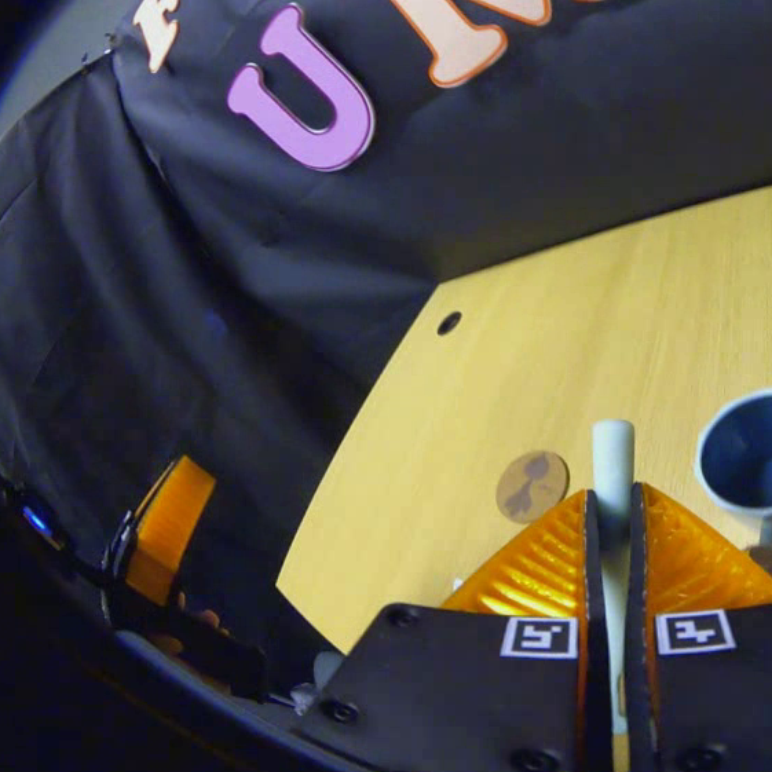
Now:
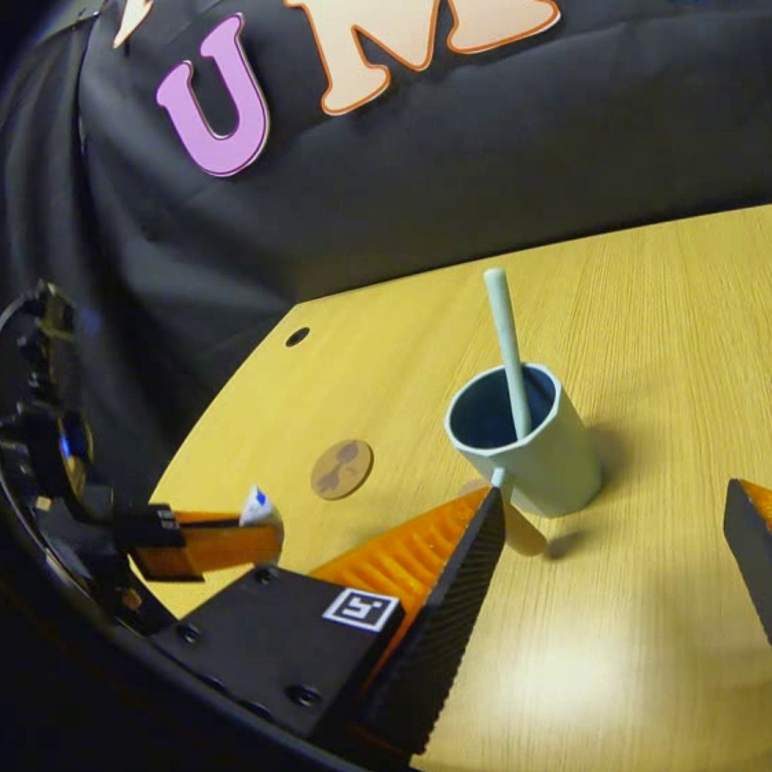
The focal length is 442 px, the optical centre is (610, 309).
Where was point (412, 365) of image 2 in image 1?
[597, 354]
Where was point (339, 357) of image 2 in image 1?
[503, 345]
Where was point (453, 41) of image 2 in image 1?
out of view
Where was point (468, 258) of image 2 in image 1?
[631, 218]
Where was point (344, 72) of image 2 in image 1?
[448, 39]
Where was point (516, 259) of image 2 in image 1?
[688, 218]
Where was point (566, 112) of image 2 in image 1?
[727, 53]
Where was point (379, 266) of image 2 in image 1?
[531, 239]
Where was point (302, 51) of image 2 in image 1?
[387, 27]
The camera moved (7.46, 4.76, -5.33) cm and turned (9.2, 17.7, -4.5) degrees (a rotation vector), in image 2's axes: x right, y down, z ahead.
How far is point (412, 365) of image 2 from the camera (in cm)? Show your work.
Same point in image 1: (597, 354)
Lens distortion: too large to triangulate
Depth: about 49.1 cm
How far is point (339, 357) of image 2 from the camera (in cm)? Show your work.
Same point in image 1: (503, 345)
Lens distortion: too large to triangulate
Depth: about 55.2 cm
